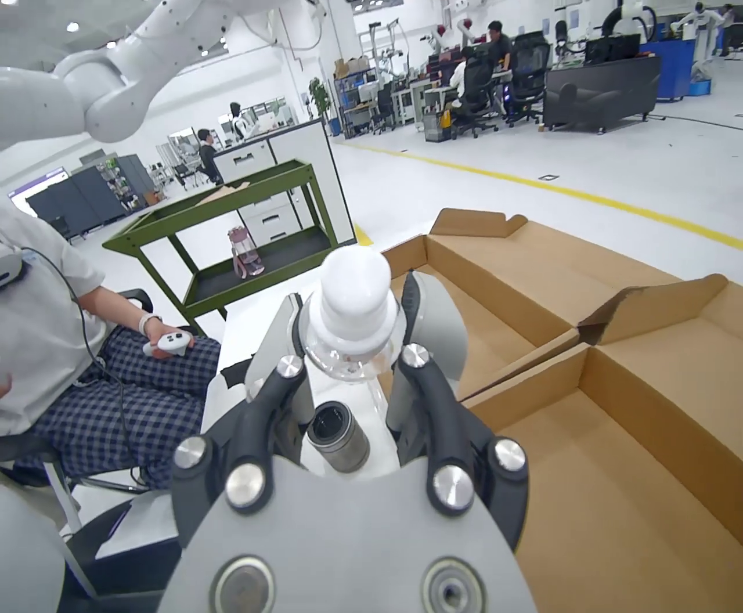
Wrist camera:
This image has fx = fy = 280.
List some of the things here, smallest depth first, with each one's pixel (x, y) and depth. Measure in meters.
- cardboard box: [522, 289], 0.348 m
- green utility cart: [213, 288], 1.174 m
- white drawer cabinet: [233, 165], 1.824 m
- white drawer cabinet: [277, 201], 1.951 m
- white drawer cabinet: [264, 228], 2.016 m
- black office chair: [530, 53], 3.488 m
- black office chair: [477, 111], 3.859 m
- cardboard box: [342, 69], 5.341 m
- black office chair: [385, 105], 5.598 m
- green potted plant: [320, 96], 5.718 m
- black office chair: [182, 173], 5.745 m

